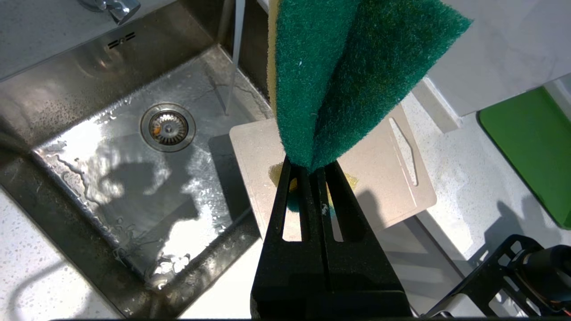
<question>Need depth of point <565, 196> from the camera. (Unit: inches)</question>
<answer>27.4 in from the camera.</answer>
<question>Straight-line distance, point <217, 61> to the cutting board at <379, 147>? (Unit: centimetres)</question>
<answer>I get 44.0 cm.</answer>
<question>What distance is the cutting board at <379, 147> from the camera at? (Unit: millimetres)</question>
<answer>The camera is 574 mm from the cutting board at <379, 147>.</answer>
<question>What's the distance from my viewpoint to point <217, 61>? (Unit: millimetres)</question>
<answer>Estimated at 716 mm.</answer>
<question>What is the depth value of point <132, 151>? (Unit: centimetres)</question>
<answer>60.7 cm from the camera.</answer>
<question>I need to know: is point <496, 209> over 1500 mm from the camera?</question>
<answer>No</answer>
